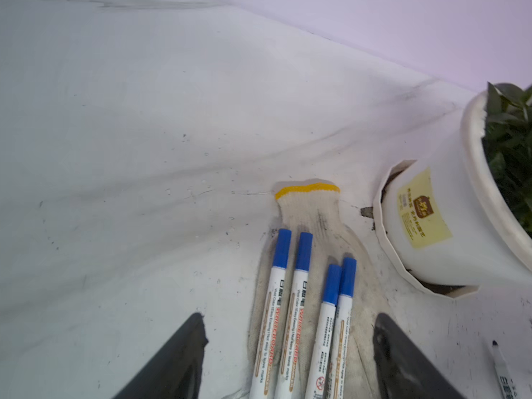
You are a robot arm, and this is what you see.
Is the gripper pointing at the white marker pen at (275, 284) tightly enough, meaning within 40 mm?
no

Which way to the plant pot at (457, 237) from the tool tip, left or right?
right

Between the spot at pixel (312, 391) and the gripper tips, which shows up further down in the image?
the spot at pixel (312, 391)

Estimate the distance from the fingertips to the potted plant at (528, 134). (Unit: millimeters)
about 193 mm

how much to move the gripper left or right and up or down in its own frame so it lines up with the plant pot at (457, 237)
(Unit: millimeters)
137 mm right; 32 mm down

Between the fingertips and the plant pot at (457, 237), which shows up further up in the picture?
the plant pot at (457, 237)

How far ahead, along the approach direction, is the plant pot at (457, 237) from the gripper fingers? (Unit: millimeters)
about 97 mm

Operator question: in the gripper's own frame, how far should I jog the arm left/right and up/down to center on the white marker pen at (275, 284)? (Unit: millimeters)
13 mm left; 79 mm down

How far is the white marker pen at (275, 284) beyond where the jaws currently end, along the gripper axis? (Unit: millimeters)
about 97 mm

